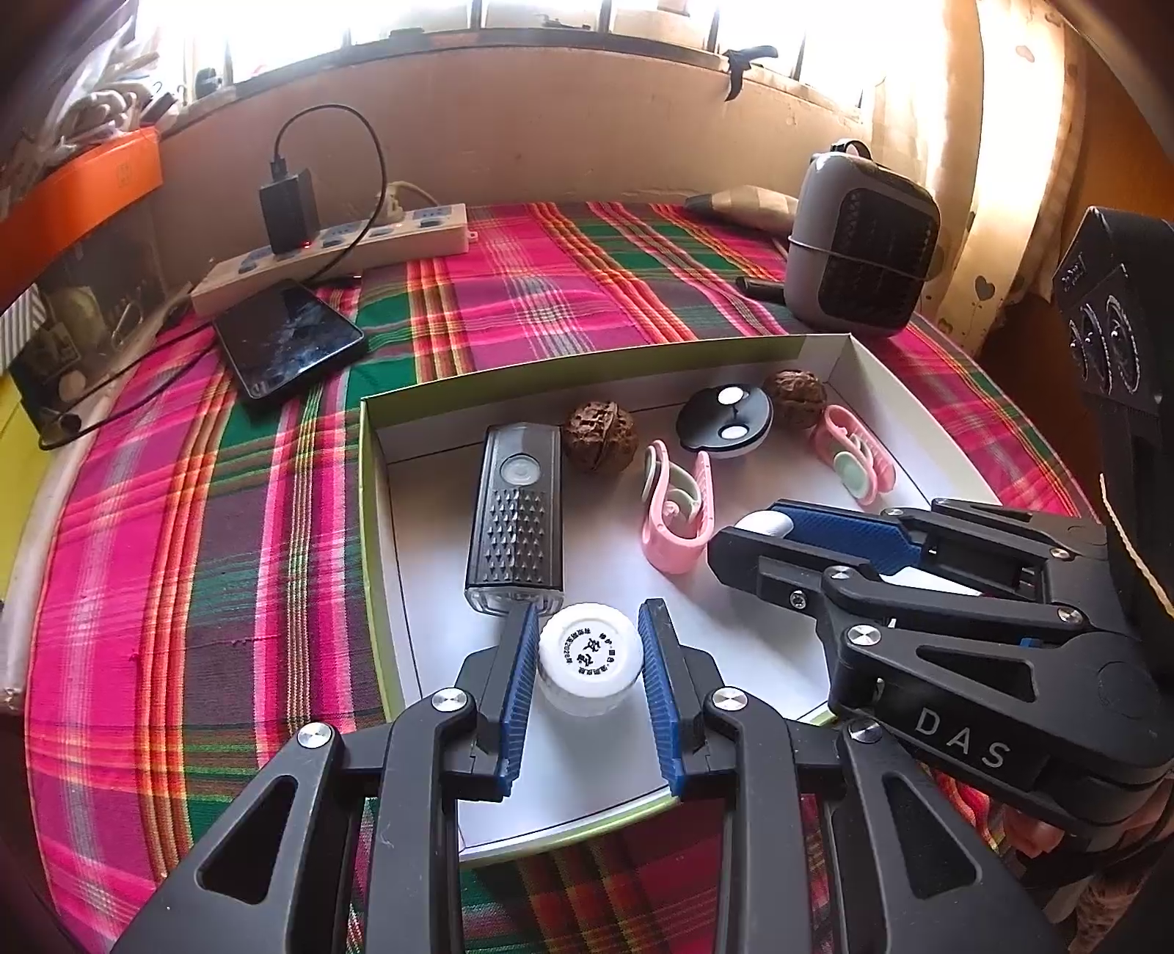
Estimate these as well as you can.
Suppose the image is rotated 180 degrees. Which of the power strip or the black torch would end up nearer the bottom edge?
the power strip

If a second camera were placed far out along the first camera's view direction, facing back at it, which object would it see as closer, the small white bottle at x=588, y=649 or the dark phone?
the dark phone

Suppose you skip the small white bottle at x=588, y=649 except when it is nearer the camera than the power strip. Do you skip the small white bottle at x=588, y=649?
no

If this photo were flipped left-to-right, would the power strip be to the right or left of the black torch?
right

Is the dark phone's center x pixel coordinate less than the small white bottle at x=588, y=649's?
yes

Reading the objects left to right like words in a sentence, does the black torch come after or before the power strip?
after

